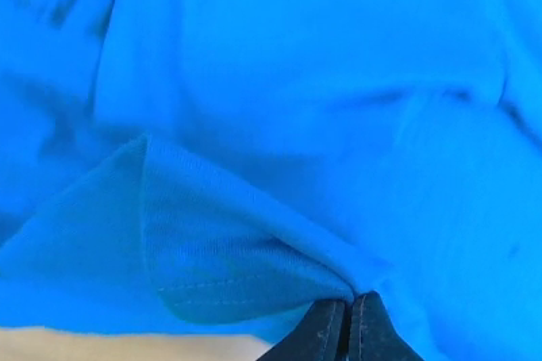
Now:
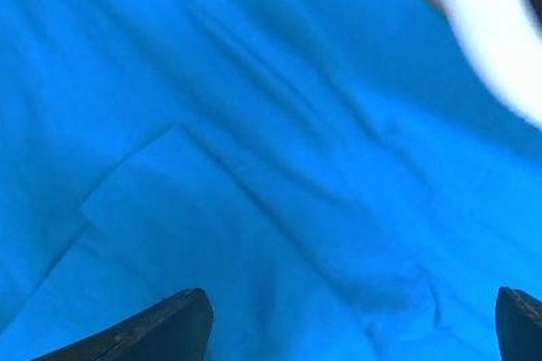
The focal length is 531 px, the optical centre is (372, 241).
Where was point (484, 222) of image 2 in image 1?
out of view
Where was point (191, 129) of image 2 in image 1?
out of view
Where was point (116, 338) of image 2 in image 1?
on the gripper
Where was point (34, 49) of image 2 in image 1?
out of view
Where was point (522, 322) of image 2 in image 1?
on the gripper
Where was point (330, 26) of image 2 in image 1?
out of view
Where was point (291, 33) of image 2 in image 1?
out of view
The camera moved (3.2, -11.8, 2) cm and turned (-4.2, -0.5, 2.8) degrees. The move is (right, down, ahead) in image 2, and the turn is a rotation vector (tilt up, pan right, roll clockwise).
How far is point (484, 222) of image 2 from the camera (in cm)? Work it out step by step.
In image 1: out of view, so can't triangulate
Estimated depth ≈ 22.7 cm
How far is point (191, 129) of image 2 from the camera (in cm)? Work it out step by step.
In image 1: out of view, so can't triangulate
Estimated depth ≈ 18.0 cm
